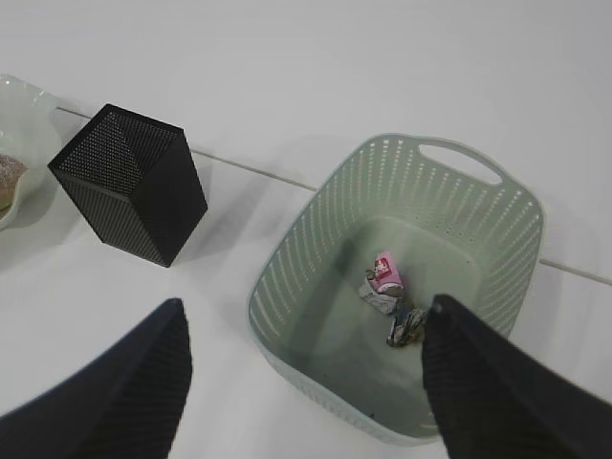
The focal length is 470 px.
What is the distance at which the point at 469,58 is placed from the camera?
568 millimetres

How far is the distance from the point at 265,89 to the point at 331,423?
0.36m

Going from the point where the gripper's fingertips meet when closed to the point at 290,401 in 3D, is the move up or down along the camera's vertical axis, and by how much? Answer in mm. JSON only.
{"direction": "down", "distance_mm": 115}

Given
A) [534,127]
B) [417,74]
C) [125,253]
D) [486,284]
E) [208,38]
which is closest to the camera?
[486,284]

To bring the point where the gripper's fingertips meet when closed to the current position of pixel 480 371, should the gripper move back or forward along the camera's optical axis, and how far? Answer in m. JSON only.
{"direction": "back", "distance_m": 0.035}

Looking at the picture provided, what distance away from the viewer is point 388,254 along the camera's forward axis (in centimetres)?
37.0

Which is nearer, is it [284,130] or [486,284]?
[486,284]

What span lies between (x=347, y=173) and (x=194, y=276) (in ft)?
0.53

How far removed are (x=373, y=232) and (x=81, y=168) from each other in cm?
25.2

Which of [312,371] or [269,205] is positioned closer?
[312,371]

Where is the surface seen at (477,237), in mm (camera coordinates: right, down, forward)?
(146, 23, 405)

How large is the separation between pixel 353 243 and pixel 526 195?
0.15 m

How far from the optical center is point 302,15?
0.62 meters

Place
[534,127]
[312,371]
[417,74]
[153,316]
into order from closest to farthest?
1. [153,316]
2. [312,371]
3. [534,127]
4. [417,74]

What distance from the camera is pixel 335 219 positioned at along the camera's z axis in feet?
1.31

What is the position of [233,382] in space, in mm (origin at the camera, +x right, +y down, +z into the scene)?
(-56, 130, 357)

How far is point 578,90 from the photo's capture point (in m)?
0.53

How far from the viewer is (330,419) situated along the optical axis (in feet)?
1.12

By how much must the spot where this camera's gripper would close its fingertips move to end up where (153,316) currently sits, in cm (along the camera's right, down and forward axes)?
(-3.3, -0.2, -1.6)

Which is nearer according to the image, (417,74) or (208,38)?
(417,74)

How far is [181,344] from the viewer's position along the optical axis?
0.363ft

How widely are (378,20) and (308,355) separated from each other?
0.45 meters

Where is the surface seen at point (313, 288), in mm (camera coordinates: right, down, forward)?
(5, 65, 397)

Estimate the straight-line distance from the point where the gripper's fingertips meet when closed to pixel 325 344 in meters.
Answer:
0.27

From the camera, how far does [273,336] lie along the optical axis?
35.9cm

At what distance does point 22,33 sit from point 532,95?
63.4 centimetres

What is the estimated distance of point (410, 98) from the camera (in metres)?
0.53
